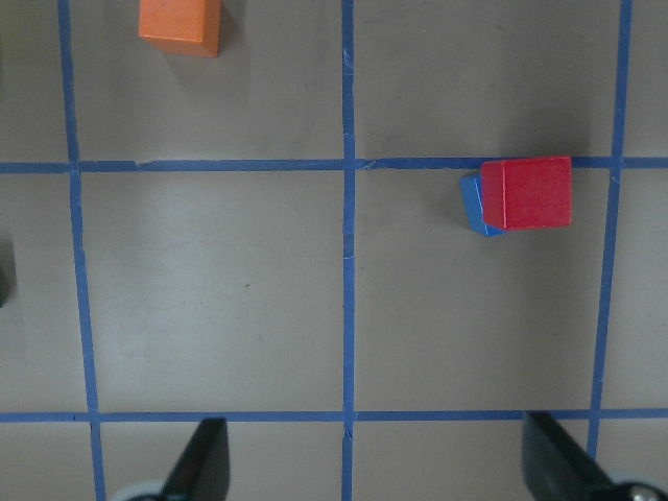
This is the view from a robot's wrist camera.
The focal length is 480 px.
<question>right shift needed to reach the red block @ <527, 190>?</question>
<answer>Yes.</answer>
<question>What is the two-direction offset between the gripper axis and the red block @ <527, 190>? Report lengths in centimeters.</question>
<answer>12.2 cm right, then 8.4 cm up.</answer>
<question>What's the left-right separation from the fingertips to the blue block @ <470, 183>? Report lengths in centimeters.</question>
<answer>9.7 cm right.</answer>
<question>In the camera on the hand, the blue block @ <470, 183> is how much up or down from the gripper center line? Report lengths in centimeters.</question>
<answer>9.1 cm up.</answer>
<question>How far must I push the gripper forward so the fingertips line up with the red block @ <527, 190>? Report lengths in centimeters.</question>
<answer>18.9 cm.</answer>
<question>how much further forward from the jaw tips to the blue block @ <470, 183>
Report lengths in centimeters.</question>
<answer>24.6 cm.</answer>
